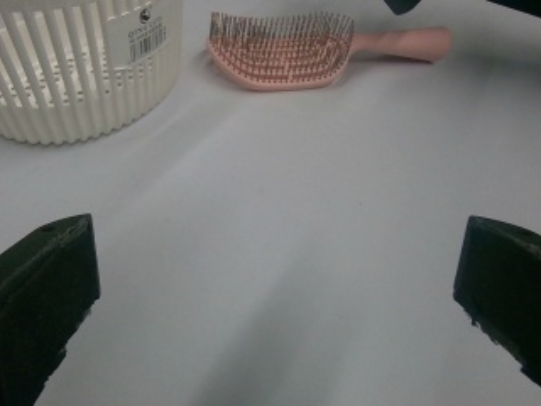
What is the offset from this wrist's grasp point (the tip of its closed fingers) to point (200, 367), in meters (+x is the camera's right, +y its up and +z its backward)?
(-0.032, -0.064, -0.042)

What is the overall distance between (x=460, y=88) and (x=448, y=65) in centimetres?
4.0

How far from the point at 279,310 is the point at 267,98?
0.170 metres

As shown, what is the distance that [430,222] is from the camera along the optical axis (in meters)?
0.233

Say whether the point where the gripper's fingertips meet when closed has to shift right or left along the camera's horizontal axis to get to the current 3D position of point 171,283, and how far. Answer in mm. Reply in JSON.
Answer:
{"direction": "left", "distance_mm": 50}

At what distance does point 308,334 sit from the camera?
0.175 metres

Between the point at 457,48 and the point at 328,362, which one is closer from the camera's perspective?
the point at 328,362

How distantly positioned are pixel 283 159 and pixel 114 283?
0.130 m

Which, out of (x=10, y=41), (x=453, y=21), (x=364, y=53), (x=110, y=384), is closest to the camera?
(x=110, y=384)

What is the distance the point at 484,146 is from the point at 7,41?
1.039 ft

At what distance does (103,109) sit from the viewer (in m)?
0.209

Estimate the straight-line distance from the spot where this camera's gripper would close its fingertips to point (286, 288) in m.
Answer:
0.082

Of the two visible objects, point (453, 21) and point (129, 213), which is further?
point (453, 21)

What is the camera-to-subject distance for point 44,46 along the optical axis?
0.560 ft

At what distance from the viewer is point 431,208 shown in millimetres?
240

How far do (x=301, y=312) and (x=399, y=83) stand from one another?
23.9 centimetres

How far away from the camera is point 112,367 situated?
0.492ft

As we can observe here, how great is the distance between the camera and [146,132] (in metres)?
0.240

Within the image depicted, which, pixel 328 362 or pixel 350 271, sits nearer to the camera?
pixel 328 362

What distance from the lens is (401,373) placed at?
0.171 meters

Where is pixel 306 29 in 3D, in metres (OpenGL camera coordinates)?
(0.032, 0.157, -0.334)

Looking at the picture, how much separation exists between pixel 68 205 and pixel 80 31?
91 mm

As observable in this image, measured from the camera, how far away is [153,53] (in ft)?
0.703

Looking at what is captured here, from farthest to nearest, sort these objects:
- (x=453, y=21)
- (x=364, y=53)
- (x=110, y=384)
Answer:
1. (x=453, y=21)
2. (x=364, y=53)
3. (x=110, y=384)

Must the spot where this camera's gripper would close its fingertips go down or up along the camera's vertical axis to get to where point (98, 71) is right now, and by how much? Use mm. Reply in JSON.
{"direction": "up", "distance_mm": 78}

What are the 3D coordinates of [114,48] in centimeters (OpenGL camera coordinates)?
(-8.3, 8.2, -18.7)

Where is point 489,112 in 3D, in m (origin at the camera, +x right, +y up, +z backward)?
(0.185, 0.077, -0.323)
